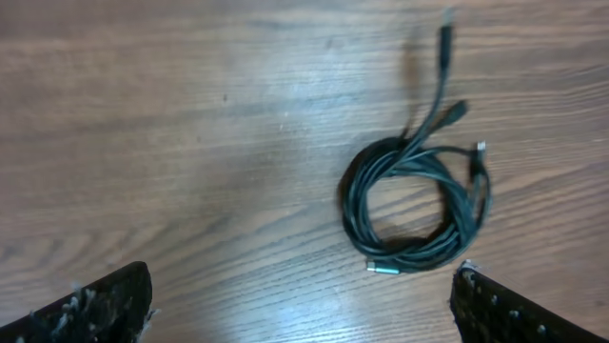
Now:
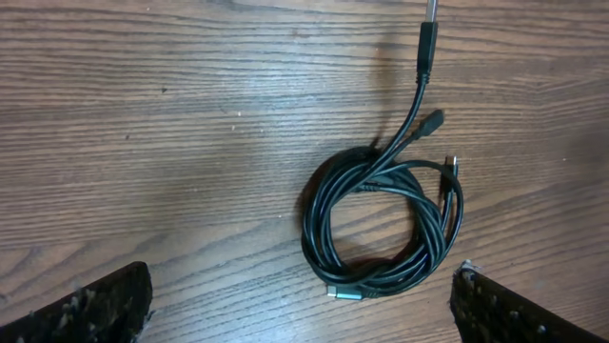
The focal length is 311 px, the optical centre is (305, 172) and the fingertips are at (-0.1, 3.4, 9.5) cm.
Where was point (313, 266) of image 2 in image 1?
[354, 243]
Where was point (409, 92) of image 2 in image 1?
[434, 87]
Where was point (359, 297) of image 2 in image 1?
[396, 272]
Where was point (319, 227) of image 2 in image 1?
[357, 209]
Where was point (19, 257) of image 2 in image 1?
[121, 237]
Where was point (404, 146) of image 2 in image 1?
[430, 134]
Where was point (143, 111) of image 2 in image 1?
[209, 118]
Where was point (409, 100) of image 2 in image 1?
[434, 94]
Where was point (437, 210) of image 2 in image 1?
[464, 192]
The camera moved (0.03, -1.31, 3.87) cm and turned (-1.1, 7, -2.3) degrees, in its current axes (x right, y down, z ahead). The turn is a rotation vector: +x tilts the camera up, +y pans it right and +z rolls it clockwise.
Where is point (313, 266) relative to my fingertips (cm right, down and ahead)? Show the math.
Match in image 1: (354, 243)
Lens distortion: small
Without the rotation = (354, 243) rotated by (1.1, -7, 2.3) degrees = (313, 237)
Shift in y = 237 - 266 = -29 px
Pixels from centre = 237 - 172 = 65 px
Depth = (focal length * move down - pixels from centre * move ahead) / shift = (311 * (-1.31) - 65 * 3.87) / (-29) = (-407.41 - 251.55) / (-29) = -658.96 / (-29) = 22.7 cm
Right of the camera = (x - centre x) * depth / focal length = (313 - 305) * 22.7 / 311 = 0.6 cm
Down from the camera = (y - centre y) * depth / focal length = (266 - 172) * 22.7 / 311 = 6.9 cm
Offset = (right, down, depth) - fingertips = (0.6, 6.9, 22.7) - (-0.1, 3.4, 9.5) = (0.7, 3.5, 13.2) cm
Between the fingers? no
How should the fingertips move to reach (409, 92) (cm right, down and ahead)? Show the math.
Match in image 1: (434, 87)
Lens distortion: small
Without the rotation = (434, 87) rotated by (1.1, -7, 2.3) degrees = (395, 89)
Shift in x = 395 - 409 = -14 px
Pixels from centre = 395 - 305 = 90 px
Depth = (focal length * move right - pixels from centre * move ahead) / shift = (311 * 0.03 - 90 * 3.87) / (-14) = (9.33 - 348.3) / (-14) = -338.97 / (-14) = 24.2 cm
Right of the camera = (x - centre x) * depth / focal length = (409 - 305) * 24.2 / 311 = 8.1 cm
Down from the camera = (y - centre y) * depth / focal length = (92 - 172) * 24.2 / 311 = -6.2 cm
Offset = (right, down, depth) - fingertips = (8.1, -6.2, 24.2) - (-0.1, 3.4, 9.5) = (8.2, -9.6, 14.7) cm
Between the fingers? no
